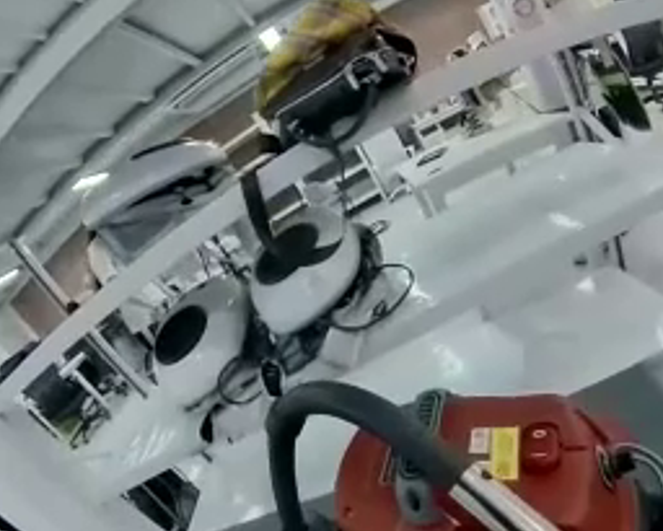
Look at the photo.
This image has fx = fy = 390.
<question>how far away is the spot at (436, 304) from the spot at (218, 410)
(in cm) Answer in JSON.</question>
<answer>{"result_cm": 56}</answer>
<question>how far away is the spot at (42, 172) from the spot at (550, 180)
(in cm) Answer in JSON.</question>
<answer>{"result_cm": 147}</answer>
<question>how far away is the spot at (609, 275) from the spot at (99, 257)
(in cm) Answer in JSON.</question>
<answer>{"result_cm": 164}</answer>
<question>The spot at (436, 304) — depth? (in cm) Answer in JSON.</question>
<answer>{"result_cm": 76}</answer>
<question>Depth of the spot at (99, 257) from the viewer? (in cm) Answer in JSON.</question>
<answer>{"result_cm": 100}</answer>
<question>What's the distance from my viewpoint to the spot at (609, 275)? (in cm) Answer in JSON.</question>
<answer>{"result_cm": 125}</answer>
